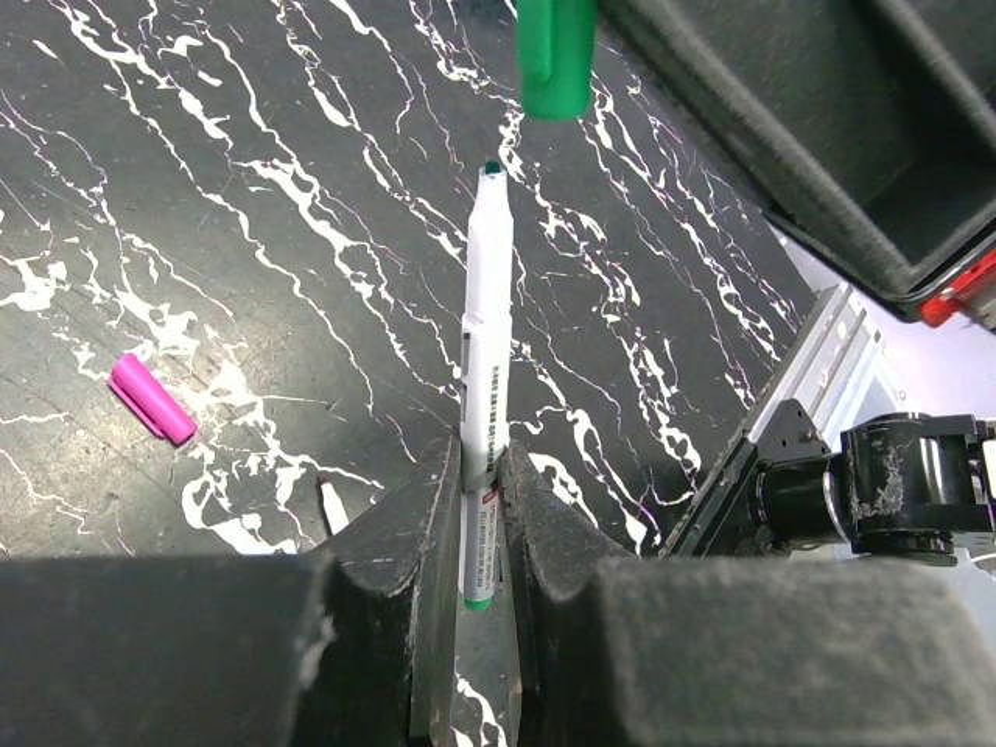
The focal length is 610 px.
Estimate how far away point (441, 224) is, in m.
0.37
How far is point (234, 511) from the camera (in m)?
0.27
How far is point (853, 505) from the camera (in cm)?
38.1
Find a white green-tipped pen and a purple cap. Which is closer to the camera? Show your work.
White green-tipped pen: at (486, 343), depth ≈ 11.8 cm
Purple cap: at (151, 399), depth ≈ 25.0 cm
Depths: 11.8 < 25.0
Closer to the camera: white green-tipped pen
